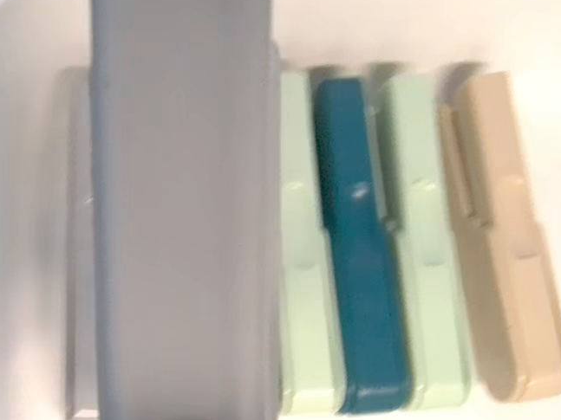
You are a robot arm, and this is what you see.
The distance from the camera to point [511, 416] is 29cm.
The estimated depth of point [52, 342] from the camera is 22cm.
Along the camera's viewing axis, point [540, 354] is 27cm out.
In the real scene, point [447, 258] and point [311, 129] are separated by 8cm, point to point.
